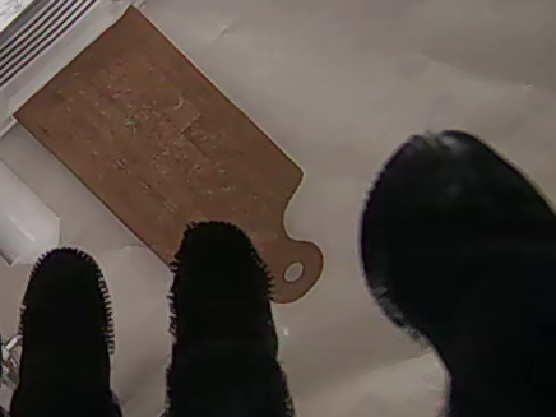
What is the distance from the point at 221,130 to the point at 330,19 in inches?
6.36

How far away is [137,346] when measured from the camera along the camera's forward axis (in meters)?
0.650

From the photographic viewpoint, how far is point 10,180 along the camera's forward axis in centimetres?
62.1

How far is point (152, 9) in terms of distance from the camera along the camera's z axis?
689mm

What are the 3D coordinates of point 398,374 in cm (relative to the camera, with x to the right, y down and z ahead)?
(10.5, 15.6, 73.8)

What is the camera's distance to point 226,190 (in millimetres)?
695

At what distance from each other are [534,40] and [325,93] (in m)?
0.225

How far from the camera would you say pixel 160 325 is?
2.166ft

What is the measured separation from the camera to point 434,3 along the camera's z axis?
30.36 inches

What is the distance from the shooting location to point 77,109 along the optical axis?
64.8 centimetres

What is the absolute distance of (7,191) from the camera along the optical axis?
61.7 centimetres

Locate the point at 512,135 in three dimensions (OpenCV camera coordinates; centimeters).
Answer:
(22.0, -7.5, 78.7)

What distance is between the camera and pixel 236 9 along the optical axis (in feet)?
2.337

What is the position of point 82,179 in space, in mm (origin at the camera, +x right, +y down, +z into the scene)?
(-184, -26, 645)
